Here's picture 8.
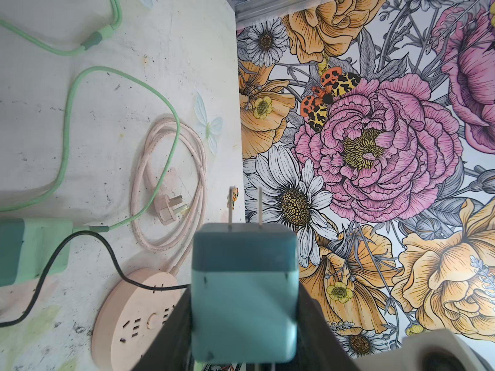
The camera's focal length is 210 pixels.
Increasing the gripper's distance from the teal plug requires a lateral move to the right.
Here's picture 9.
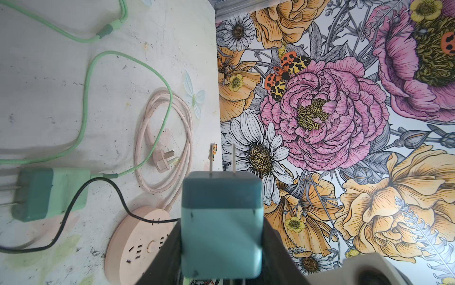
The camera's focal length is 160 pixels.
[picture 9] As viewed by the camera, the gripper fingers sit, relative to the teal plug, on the right.
